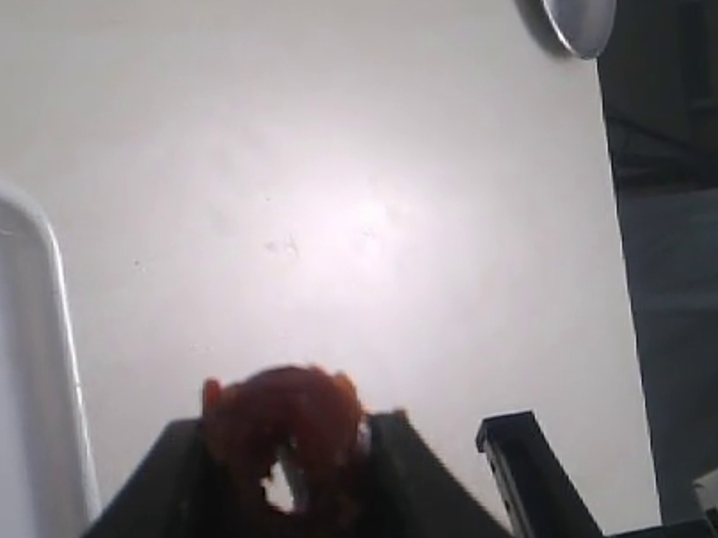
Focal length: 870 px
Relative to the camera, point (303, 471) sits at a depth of 4.2 inches.
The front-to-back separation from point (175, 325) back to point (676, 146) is 83.8 inches.
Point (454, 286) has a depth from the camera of 22.7 inches.
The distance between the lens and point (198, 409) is 14.6 inches.
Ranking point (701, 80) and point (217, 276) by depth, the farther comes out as point (701, 80).
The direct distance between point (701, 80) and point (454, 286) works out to 111.9 inches.
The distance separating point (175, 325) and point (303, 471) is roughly 10.5 inches.
